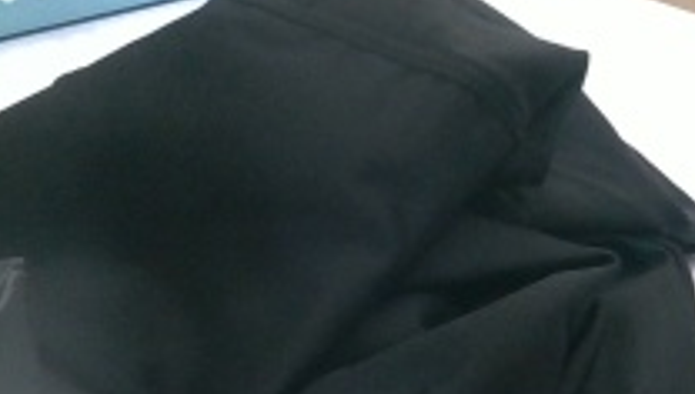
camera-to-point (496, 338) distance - 14.3 centimeters.
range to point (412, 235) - 16.0 centimeters.
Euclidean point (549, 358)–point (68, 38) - 28.9 centimeters.
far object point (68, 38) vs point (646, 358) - Point (68, 38).
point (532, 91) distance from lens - 17.4 centimeters.
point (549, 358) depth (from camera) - 14.6 centimeters.
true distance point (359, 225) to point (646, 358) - 7.5 centimeters.
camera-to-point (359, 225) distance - 15.7 centimeters.
